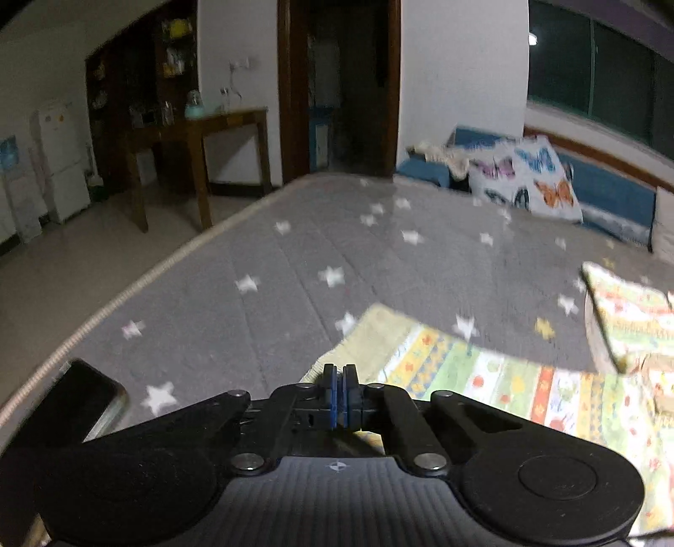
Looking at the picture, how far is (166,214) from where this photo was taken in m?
2.35

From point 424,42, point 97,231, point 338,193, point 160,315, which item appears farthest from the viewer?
point 97,231

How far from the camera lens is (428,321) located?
9.49 inches

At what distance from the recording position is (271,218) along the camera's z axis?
41.2cm

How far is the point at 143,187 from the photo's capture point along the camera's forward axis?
319.5 centimetres

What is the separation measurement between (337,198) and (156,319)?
1.081 feet

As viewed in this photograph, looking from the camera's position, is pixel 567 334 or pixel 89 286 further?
pixel 89 286

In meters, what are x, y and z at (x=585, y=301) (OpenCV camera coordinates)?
(0.263, 0.007, 0.261)

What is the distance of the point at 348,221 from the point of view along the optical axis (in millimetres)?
398

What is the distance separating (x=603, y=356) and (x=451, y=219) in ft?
0.92

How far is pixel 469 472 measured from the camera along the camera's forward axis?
53 millimetres

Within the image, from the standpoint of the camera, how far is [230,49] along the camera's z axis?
1781 millimetres

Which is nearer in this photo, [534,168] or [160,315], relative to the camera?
[160,315]

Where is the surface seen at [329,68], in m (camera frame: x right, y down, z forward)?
(-0.128, -2.808, 3.147)

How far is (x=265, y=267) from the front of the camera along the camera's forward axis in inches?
12.14

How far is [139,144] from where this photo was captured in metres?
1.66

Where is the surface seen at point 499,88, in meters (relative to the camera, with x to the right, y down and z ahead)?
(0.952, -1.235, 1.389)

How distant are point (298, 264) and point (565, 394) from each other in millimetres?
262

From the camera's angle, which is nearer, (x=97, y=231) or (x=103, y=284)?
(x=103, y=284)

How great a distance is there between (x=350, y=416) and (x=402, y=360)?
10.3 cm

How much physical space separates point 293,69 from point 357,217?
6.971 ft

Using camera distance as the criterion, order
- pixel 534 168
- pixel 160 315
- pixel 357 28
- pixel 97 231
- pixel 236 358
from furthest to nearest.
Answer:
pixel 357 28, pixel 97 231, pixel 534 168, pixel 160 315, pixel 236 358

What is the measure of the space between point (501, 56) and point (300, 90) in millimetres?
1466
